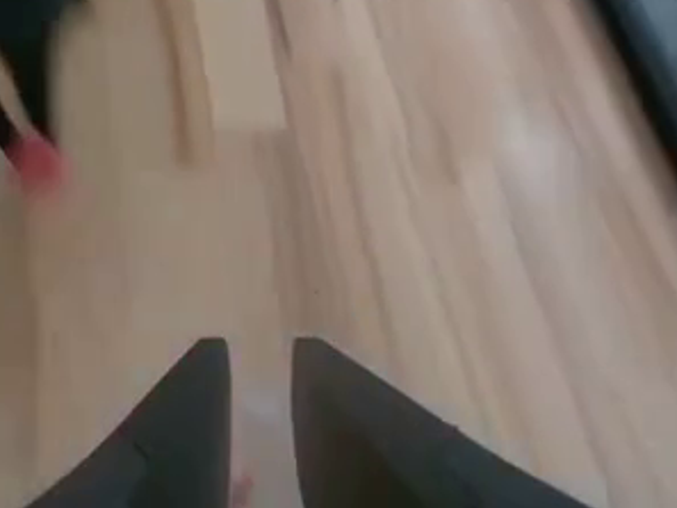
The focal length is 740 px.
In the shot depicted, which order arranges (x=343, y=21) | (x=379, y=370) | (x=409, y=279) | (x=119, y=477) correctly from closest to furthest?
1. (x=119, y=477)
2. (x=379, y=370)
3. (x=409, y=279)
4. (x=343, y=21)

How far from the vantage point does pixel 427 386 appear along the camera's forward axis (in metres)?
0.357

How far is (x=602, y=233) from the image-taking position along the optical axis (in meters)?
0.452

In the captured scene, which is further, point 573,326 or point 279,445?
point 573,326

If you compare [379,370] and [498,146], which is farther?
[498,146]

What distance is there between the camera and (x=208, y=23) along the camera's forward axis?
405mm

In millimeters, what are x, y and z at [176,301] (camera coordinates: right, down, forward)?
(-72, 21, 322)

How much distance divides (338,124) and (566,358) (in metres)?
0.167

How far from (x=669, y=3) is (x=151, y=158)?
228.8 cm

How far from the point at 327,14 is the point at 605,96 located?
0.630 ft

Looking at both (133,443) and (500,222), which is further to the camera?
(500,222)

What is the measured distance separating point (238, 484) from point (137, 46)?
0.227 m

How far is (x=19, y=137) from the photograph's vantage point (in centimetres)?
25.6

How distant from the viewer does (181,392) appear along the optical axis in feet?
0.276

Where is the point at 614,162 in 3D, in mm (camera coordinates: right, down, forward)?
(163, -56, 485)

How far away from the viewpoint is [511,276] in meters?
0.409

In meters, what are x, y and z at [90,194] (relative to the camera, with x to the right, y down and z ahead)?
(-0.114, -0.027, 0.328)

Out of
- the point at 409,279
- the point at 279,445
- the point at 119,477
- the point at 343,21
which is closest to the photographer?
the point at 119,477

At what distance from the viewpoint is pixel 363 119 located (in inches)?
16.47

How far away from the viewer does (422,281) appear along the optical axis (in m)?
0.383

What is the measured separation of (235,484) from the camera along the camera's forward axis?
297 mm

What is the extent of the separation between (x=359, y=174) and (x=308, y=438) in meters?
0.310

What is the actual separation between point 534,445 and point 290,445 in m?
0.121
